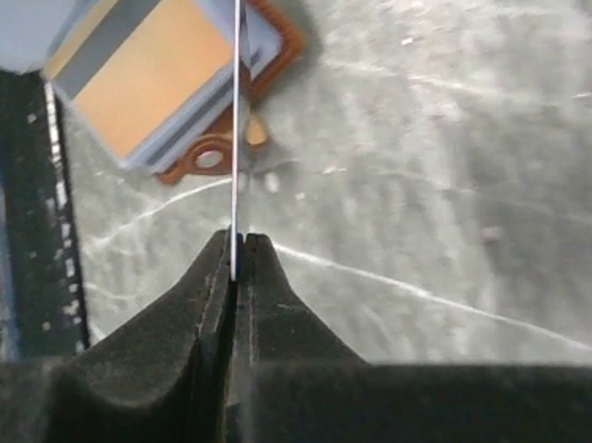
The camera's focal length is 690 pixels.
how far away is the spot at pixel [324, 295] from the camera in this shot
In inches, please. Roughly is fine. About 11 inches from the camera.
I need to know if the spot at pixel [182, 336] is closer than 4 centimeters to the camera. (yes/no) No.
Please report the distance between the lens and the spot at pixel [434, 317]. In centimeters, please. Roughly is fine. Somewhere near 25 centimeters.
